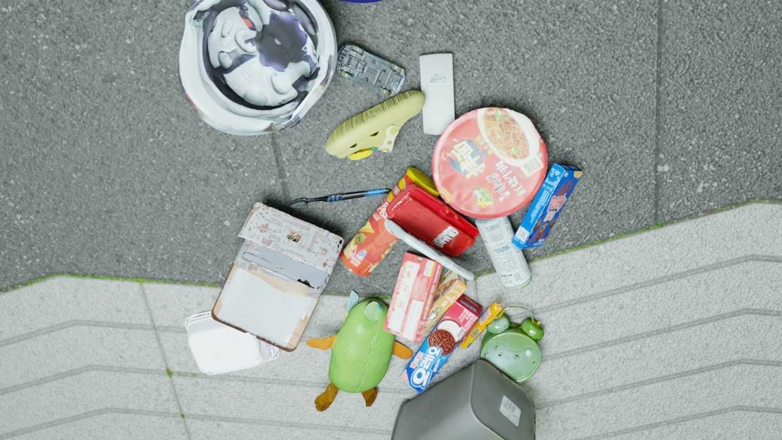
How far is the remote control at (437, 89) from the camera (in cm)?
95.3
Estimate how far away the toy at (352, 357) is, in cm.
109.7
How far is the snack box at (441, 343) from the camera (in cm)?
109.2
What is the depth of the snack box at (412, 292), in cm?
103.4
